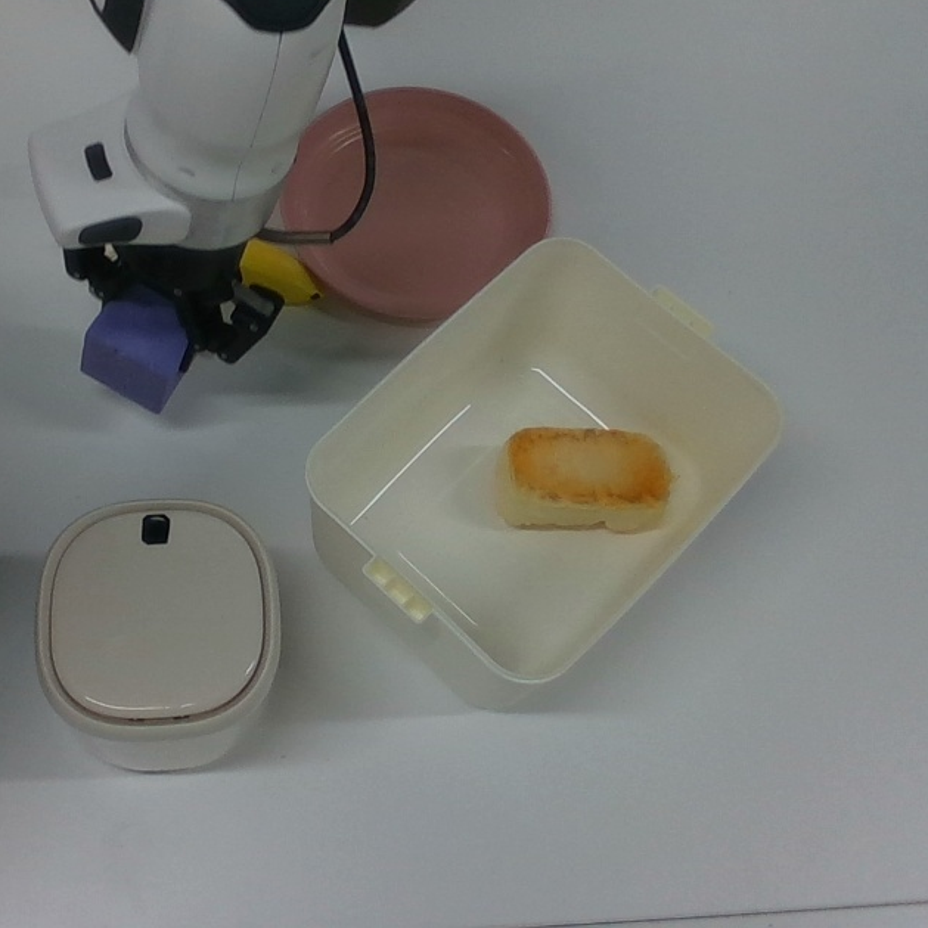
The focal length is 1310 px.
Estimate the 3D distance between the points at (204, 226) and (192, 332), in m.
0.154
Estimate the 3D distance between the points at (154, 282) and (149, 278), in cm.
0.4
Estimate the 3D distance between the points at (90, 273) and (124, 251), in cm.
9.1
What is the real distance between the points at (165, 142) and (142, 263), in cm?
11.2
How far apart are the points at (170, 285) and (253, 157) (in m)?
0.133
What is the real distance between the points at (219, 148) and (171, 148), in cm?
3.0
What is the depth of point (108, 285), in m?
0.792
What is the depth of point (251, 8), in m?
0.537
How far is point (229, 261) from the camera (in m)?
0.721
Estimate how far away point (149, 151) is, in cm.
63.0
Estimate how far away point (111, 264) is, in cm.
81.6
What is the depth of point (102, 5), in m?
0.617
